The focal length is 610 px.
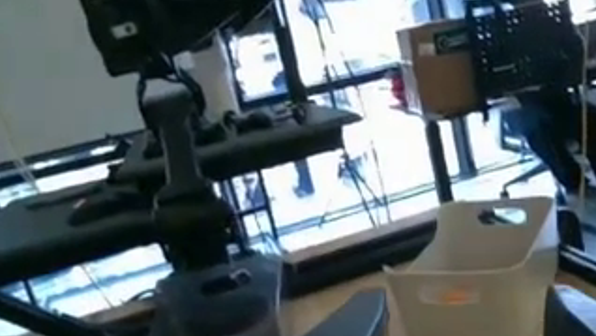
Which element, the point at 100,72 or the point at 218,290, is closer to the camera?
the point at 218,290

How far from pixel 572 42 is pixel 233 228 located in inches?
84.31

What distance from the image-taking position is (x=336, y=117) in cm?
121.8

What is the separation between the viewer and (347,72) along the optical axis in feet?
11.639

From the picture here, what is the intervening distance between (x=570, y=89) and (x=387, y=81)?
1.260 meters

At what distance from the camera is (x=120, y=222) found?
1.147m

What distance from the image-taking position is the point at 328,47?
3.550 m

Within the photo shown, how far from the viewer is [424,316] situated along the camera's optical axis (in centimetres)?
53.7

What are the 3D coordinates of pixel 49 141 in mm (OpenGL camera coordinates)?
(-1153, 117, -3185)

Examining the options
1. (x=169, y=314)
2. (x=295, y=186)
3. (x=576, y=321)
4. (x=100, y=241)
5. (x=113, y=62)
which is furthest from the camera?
(x=295, y=186)

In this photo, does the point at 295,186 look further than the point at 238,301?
Yes

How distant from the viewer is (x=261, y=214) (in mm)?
3773

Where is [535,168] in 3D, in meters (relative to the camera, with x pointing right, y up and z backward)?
(1.438, 0.006, -3.542)

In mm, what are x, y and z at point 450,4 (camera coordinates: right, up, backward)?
(919, 981, -3630)

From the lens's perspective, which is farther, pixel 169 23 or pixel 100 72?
pixel 100 72

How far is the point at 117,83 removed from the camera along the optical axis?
316.3 cm

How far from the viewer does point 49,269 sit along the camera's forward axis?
44.44 inches

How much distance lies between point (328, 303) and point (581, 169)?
8.343 ft

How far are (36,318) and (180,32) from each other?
1.236 ft

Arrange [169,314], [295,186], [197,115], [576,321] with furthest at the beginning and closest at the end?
[295,186]
[197,115]
[169,314]
[576,321]

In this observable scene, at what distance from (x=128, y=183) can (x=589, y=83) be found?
211.0 centimetres

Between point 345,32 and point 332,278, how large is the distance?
2.930 metres

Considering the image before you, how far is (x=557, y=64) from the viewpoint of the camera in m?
2.413
